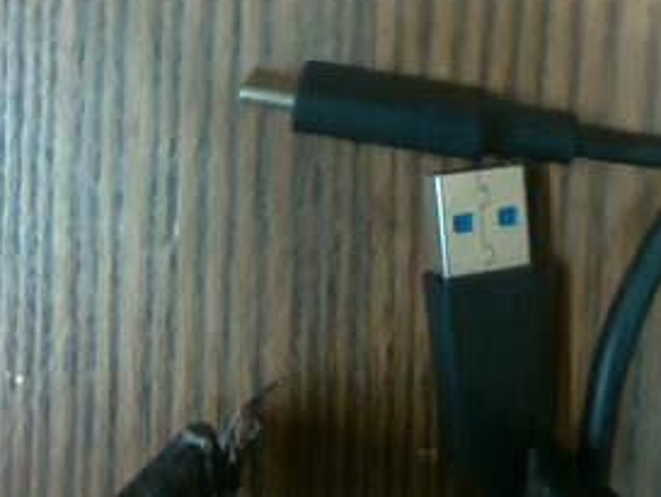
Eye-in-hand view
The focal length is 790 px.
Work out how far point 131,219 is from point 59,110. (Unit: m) Just about 0.017 metres.
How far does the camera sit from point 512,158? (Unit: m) Depth: 0.099 metres.
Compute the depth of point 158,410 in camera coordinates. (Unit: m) Looks like 0.110 metres.
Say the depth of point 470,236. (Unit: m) It's roughly 0.098 metres from the lens.
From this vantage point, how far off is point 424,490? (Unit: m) Close to 0.108 metres.
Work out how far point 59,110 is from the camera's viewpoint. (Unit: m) 0.106 metres from the camera.
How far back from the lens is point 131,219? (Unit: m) I'd say 0.107 metres.
